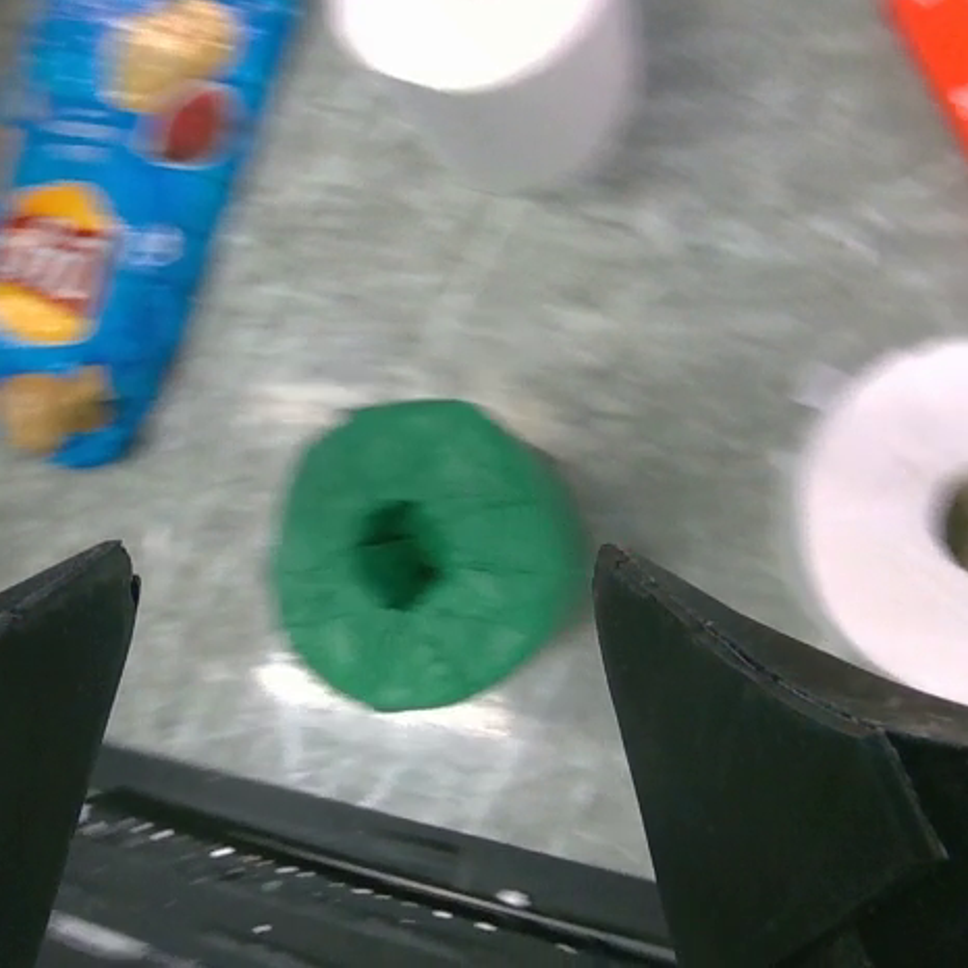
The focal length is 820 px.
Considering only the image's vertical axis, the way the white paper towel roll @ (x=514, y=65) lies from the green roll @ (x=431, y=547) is up.
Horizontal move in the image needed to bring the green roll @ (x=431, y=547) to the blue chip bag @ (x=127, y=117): left.
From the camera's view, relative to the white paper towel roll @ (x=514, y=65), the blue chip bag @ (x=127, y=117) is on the left.
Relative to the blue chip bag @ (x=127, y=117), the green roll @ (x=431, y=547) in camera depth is closer.
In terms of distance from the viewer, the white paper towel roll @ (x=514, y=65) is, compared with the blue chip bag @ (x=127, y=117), closer.
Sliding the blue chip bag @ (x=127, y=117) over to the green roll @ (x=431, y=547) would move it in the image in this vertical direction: down.
